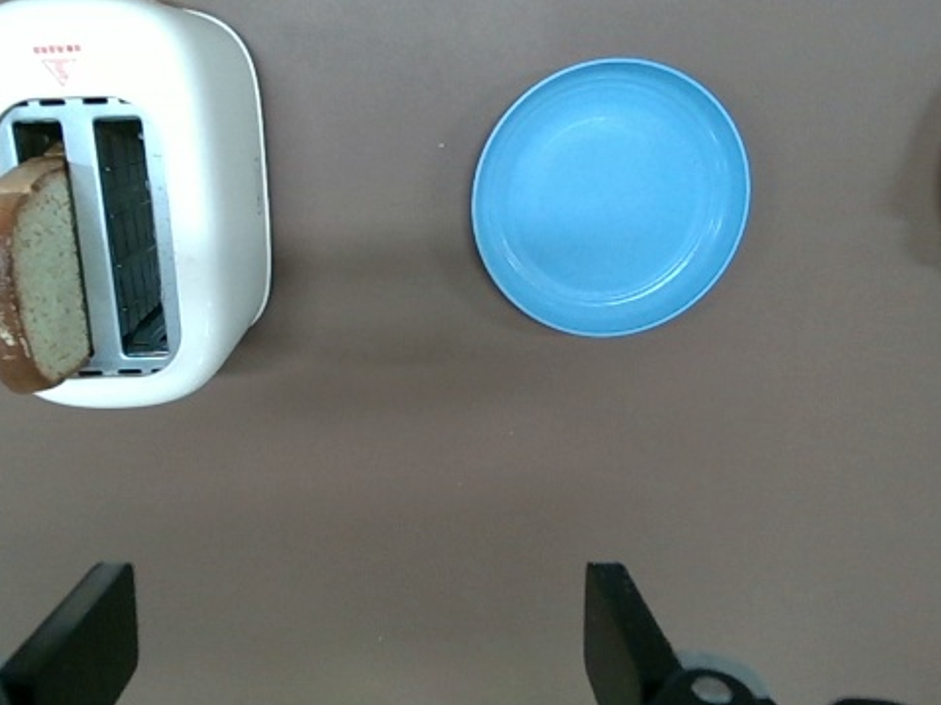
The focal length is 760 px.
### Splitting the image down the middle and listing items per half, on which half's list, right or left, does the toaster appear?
left

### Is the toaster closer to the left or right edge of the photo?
left

